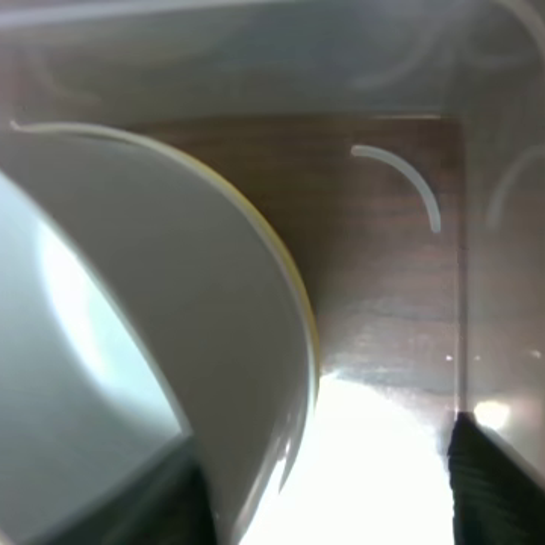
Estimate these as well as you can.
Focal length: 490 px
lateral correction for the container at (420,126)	Right.
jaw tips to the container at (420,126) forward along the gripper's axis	0.086 m.
